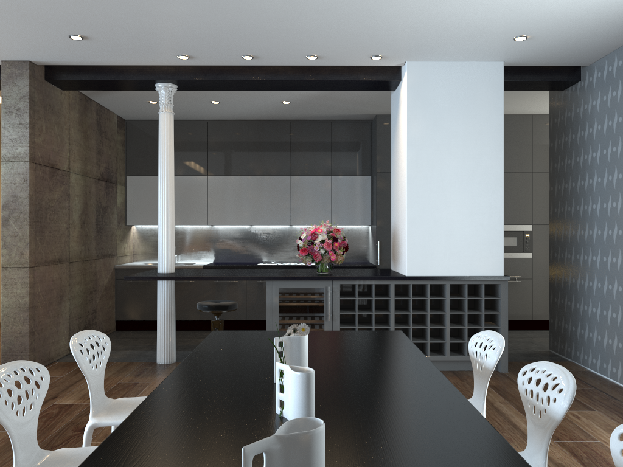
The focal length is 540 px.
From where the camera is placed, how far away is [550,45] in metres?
4.73

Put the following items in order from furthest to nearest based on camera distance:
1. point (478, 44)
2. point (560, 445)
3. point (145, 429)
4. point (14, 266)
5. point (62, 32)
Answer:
point (14, 266) → point (478, 44) → point (62, 32) → point (560, 445) → point (145, 429)

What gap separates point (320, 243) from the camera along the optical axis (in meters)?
5.42

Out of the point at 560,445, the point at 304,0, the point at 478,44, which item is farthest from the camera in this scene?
the point at 478,44

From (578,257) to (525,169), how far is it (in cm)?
225

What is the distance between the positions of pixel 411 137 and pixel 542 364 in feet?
10.9

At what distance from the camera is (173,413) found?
1.84 meters

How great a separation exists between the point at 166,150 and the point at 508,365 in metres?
4.15

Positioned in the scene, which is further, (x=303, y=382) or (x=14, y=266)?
(x=14, y=266)

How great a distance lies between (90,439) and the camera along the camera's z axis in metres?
2.60

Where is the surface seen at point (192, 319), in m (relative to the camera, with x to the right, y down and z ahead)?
(-1.64, 1.18, 7.42)

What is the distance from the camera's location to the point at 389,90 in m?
5.83

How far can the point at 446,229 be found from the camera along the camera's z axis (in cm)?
518

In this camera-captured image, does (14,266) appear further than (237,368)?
Yes

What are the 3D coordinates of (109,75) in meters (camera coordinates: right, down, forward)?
(-2.04, -1.59, 5.44)

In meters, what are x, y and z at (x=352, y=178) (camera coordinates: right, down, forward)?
(0.60, -0.80, 7.85)

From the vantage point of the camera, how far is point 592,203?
206 inches

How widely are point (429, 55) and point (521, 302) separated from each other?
4012 millimetres

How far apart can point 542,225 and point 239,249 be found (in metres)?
4.37

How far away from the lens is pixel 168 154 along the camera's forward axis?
18.3 ft

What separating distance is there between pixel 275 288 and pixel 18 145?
2.81 m

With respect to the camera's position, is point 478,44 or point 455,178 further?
point 455,178

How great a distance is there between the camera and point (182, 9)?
13.0 feet
